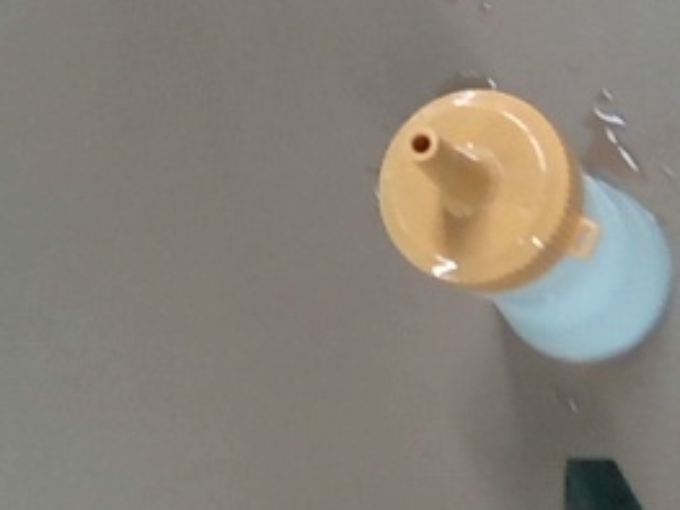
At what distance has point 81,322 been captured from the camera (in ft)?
1.648

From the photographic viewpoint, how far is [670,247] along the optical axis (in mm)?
396

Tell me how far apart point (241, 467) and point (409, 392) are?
0.084m

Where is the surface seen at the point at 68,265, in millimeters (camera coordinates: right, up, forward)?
(-137, -4, 512)

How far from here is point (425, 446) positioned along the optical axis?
42.3 centimetres

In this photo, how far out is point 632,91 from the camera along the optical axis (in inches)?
16.16

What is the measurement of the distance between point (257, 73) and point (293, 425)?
0.167 meters

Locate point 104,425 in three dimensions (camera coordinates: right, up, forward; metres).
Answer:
(-0.111, -0.079, 0.487)

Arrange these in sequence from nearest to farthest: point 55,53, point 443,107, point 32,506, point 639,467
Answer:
point 443,107 < point 639,467 < point 32,506 < point 55,53

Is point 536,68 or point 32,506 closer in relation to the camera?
point 536,68

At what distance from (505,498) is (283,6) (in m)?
0.248

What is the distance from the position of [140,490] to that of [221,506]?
0.140 feet

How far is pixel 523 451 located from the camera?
1.336 ft

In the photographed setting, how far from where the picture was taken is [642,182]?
40.4cm

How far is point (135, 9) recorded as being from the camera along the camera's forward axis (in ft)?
1.714

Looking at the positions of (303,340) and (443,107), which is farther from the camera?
(303,340)

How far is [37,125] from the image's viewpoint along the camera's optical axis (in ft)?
1.757

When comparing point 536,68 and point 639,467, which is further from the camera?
point 536,68

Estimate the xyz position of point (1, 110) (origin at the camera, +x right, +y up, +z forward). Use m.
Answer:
(-0.187, 0.080, 0.548)

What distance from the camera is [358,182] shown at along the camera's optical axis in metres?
0.454

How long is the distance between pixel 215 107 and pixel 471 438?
200 millimetres

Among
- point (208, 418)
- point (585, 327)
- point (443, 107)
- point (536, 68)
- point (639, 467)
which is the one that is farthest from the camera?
point (208, 418)

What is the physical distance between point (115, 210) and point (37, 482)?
13.4 cm
